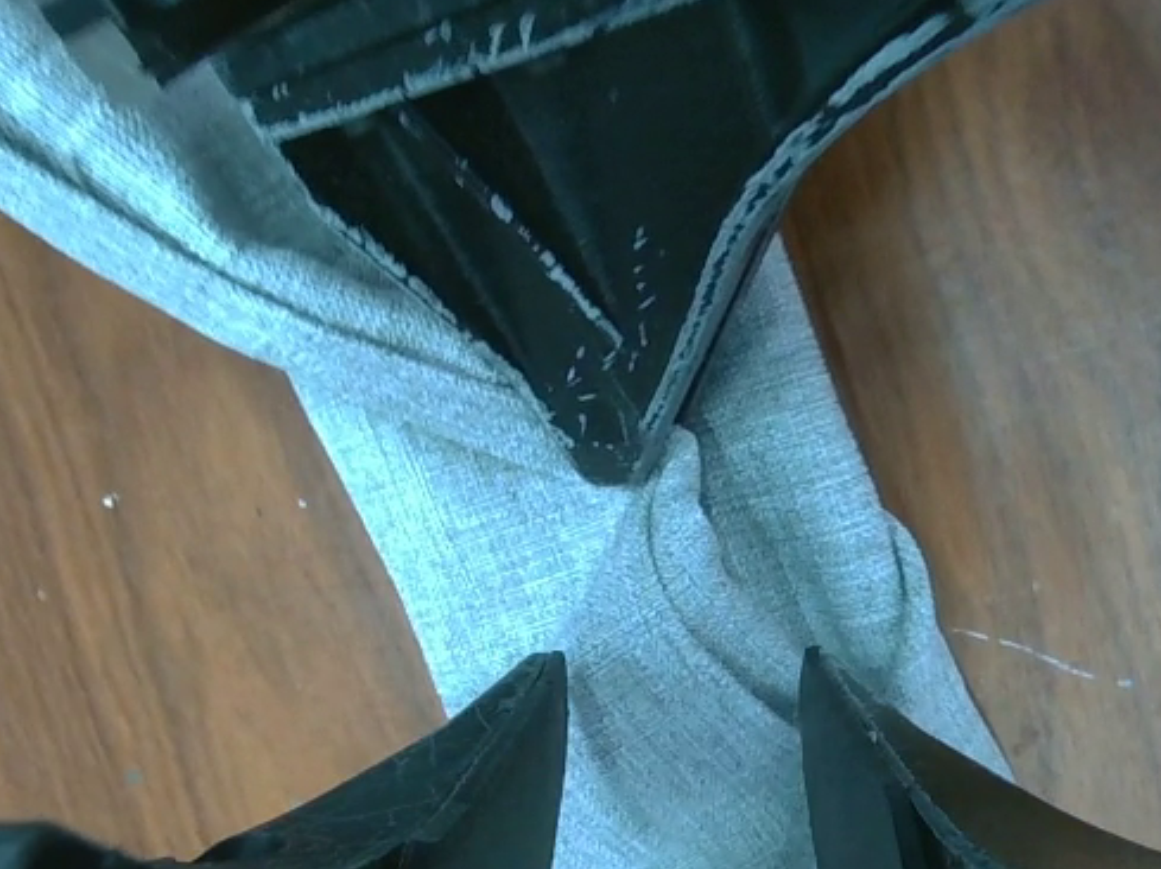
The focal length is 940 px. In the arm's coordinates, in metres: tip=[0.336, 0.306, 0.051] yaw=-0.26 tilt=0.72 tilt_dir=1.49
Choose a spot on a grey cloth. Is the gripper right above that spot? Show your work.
Grey cloth: pixel (682, 587)
Going straight down, the gripper lands at: (686, 660)
Error right in the picture ~ 0.000 m
Error up in the picture ~ 0.012 m
Picture right, in the arm's axes = (cos(yaw), sin(yaw)) = (cos(-0.26), sin(-0.26)) = (0.966, -0.257)
Picture up, in the arm's axes = (-sin(yaw), cos(yaw)) = (0.257, 0.966)
Move = error right * picture right + error up * picture up = 0.000 * (0.966, -0.257) + 0.012 * (0.257, 0.966) = (0.003, 0.012) m
Target = tip + move = (0.336, 0.306) + (0.003, 0.012) = (0.339, 0.318) m
Length of the move = sqrt(0.003**2 + 0.012**2) = 0.012 m
Lined up (within 0.02 m)? 0.012 < 0.02, so yes
